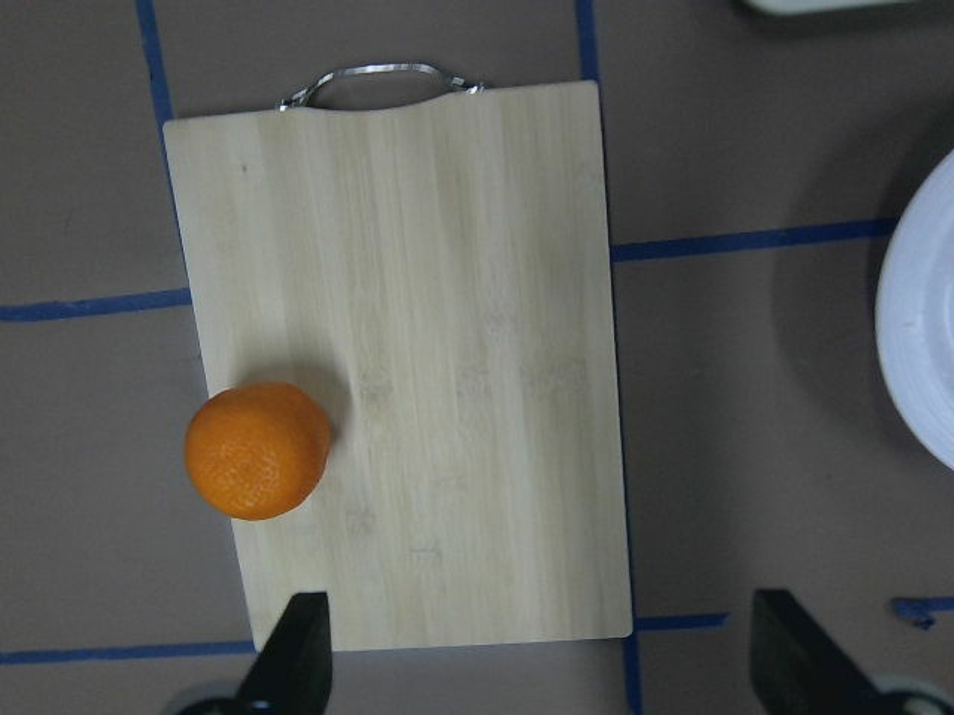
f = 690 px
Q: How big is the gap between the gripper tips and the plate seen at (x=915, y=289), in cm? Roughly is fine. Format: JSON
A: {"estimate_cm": 31}
